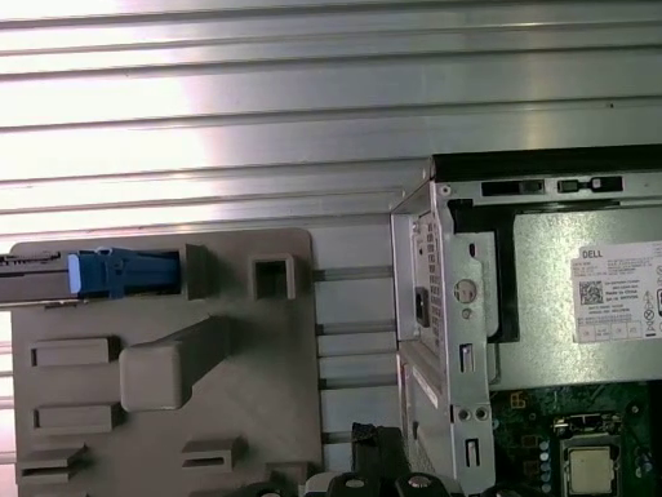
depth to pixel <311, 155>:
38.1 cm
the disk at pixel <65, 276> camera depth:
22.3 cm
pixel <625, 226> depth from viewpoint:
21.8 cm
pixel <192, 151> depth estimate:
38.2 cm
